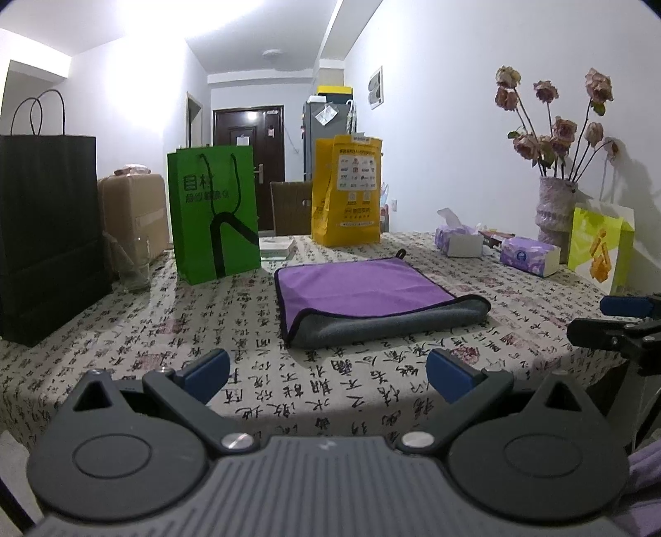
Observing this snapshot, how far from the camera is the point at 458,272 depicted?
2.080 feet

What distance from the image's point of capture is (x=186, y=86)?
2953 mm

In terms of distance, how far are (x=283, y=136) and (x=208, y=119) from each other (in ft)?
4.204

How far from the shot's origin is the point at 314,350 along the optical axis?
360 millimetres

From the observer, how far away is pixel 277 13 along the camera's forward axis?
7.615ft

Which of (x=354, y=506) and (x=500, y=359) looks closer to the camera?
(x=354, y=506)

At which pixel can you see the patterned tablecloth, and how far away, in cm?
[231,331], 39.7 cm

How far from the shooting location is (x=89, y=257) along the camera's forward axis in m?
0.450

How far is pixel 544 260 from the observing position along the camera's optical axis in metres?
0.576

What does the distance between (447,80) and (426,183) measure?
645mm

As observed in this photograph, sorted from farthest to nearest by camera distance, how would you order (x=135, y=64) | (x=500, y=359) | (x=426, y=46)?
(x=135, y=64) → (x=426, y=46) → (x=500, y=359)

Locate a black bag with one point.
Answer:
(50, 231)

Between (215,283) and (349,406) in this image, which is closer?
(349,406)

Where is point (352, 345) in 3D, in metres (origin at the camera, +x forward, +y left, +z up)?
(0.370, -0.028, -0.085)

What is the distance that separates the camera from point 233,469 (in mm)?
48

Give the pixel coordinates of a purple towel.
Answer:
[363, 287]

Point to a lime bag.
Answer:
(598,248)

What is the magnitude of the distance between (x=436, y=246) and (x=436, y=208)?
87.8 cm

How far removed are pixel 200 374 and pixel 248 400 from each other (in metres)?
0.179

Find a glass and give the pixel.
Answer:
(134, 264)

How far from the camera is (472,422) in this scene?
65 millimetres

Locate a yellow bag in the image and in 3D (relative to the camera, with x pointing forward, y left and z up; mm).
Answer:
(346, 189), at (794, -46, 227)

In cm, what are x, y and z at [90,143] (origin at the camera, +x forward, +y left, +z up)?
(41.6, 45.6, 25.3)
